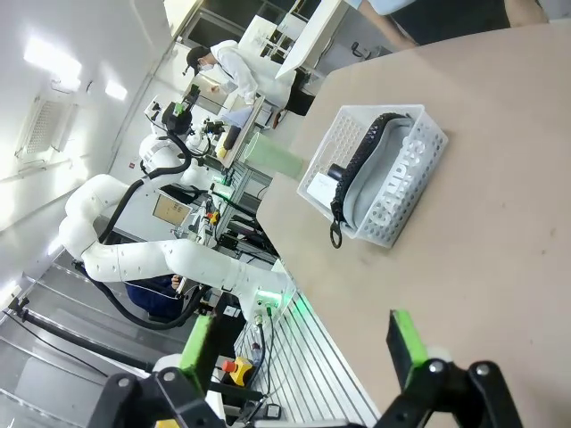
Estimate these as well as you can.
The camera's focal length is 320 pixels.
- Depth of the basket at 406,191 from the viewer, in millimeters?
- Around 444 mm
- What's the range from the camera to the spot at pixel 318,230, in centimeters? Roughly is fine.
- Around 69 cm
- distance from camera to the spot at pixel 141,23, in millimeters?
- Around 3234 mm
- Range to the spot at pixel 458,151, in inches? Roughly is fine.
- Around 16 in
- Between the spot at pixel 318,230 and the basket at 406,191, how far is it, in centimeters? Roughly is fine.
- Around 28 cm
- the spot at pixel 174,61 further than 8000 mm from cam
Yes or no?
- No
